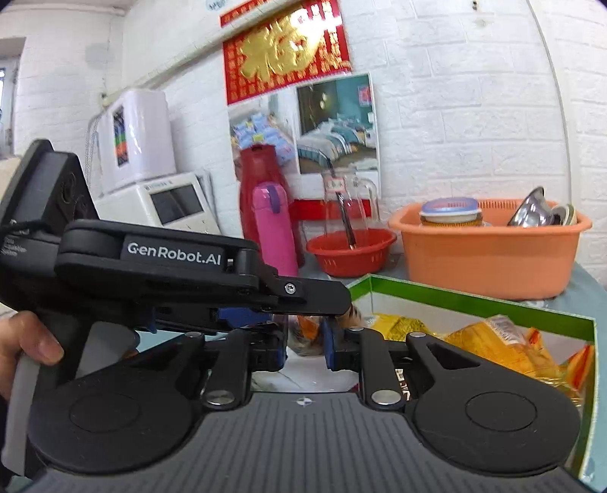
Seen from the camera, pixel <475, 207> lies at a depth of 0.376 m.
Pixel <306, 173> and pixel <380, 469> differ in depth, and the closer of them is pixel <380, 469>.
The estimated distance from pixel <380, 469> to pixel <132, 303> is 0.117 m.
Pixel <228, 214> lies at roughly 0.801 m from the camera.
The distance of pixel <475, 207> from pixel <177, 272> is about 0.424 m.
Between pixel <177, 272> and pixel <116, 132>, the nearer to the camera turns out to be pixel <177, 272>.
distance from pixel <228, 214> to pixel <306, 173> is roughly 0.293 m
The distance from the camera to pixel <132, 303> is 0.109 m.
